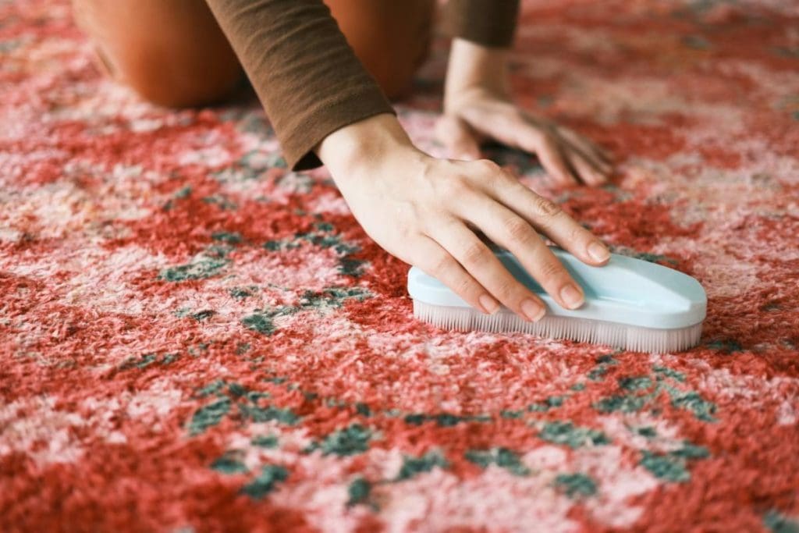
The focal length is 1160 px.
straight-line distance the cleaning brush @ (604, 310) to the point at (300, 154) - 223 millimeters
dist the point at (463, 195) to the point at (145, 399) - 224 millimeters
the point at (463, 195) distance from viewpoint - 707 millimeters
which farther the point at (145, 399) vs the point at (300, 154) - The point at (300, 154)
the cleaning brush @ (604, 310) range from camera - 674 millimeters
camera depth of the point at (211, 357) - 680 millimeters
